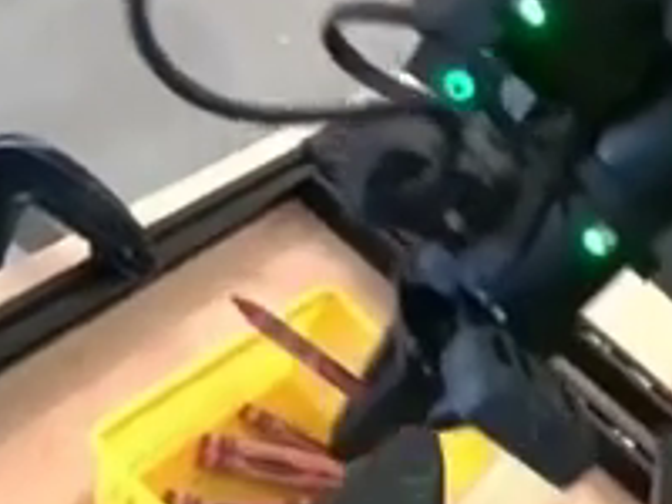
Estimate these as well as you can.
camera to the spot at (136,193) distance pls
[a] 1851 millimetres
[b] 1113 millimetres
a
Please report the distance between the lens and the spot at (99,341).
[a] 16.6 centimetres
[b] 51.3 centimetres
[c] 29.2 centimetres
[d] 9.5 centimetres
b
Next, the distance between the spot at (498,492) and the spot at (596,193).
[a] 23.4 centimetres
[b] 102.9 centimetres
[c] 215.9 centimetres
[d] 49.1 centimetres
a
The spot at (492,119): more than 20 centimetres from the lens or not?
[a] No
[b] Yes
b
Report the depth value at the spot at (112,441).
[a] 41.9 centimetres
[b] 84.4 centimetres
a
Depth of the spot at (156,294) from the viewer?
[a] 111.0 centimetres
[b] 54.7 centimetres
b
